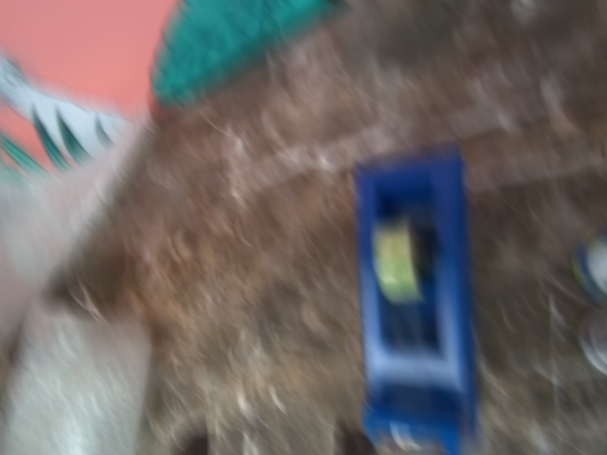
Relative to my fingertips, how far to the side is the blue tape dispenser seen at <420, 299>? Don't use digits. Right by eight centimetres
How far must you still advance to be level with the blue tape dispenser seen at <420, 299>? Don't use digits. Nine centimetres
